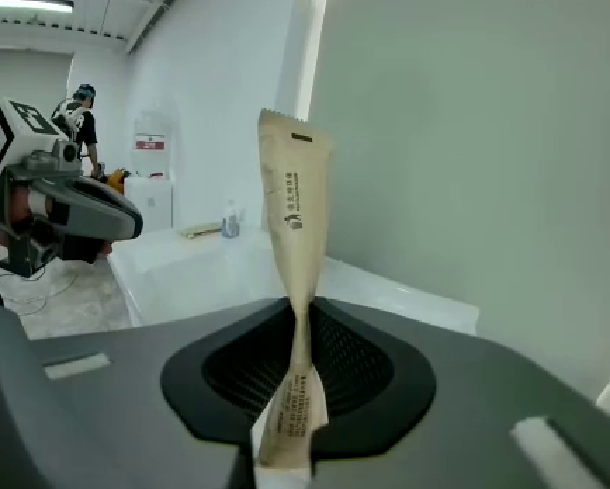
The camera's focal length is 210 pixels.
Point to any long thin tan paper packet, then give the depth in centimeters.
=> (293, 203), 11 cm
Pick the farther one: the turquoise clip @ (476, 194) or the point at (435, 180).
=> I can't tell, because I don't see any turquoise clip.
